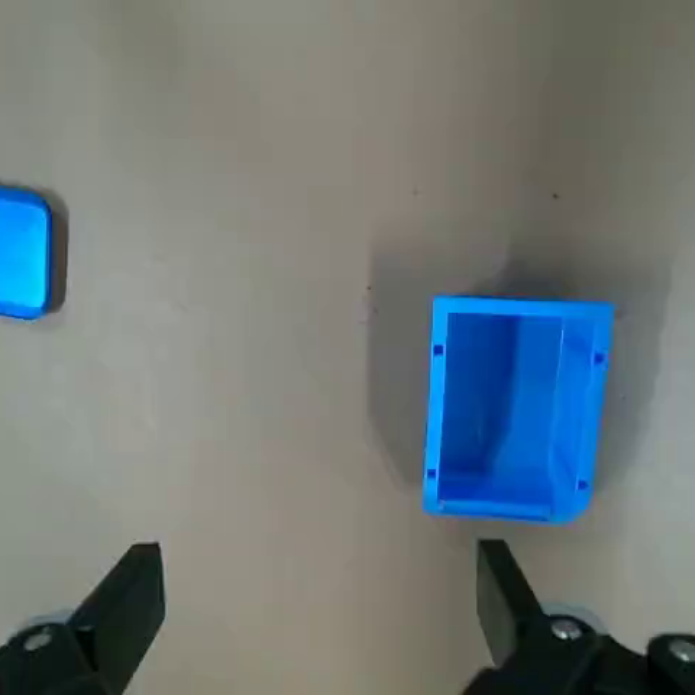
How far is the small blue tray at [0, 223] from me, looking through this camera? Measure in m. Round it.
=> Depth: 0.48 m.
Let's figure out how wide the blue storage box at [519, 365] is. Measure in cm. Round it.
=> Approximately 11 cm.
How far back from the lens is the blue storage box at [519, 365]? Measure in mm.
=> About 441 mm.
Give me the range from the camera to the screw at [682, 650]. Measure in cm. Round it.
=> Depth: 9 cm.
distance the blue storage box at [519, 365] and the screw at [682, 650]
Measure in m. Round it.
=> About 0.36 m, straight-line.
